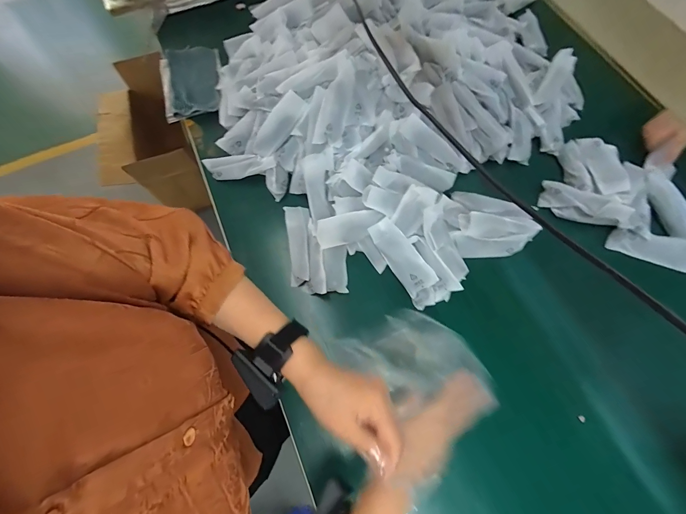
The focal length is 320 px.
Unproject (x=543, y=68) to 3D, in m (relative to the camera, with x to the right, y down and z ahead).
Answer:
(0.468, -0.440, 0.740)

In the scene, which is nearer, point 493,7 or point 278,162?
point 278,162

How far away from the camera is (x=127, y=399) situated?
208mm

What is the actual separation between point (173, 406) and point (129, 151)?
1.506 m

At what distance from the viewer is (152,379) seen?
22.8cm

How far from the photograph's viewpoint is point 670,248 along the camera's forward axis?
0.590 metres

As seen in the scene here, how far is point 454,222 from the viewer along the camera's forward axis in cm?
60.3

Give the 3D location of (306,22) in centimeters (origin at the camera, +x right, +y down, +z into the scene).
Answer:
(-8.1, -52.1, 70.3)

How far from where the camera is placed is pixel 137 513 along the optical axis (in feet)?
0.607

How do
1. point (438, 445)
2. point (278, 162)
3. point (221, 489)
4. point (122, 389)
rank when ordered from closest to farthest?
point (122, 389), point (221, 489), point (438, 445), point (278, 162)

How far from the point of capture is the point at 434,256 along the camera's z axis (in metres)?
0.575

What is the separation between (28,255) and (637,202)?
2.878 feet

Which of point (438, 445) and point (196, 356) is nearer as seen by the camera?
point (196, 356)

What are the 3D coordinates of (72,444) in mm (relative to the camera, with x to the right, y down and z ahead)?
(-147, 102, 172)

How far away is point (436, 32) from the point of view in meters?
0.691

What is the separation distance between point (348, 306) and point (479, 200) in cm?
33.3

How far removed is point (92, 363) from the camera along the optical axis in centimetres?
20.0

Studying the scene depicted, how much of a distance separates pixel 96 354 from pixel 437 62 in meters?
0.710

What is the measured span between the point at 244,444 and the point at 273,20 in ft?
2.795

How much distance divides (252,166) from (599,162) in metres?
0.703

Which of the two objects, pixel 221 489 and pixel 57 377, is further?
pixel 221 489

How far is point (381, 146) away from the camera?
0.621 meters

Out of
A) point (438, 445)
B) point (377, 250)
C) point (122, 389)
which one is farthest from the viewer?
point (377, 250)
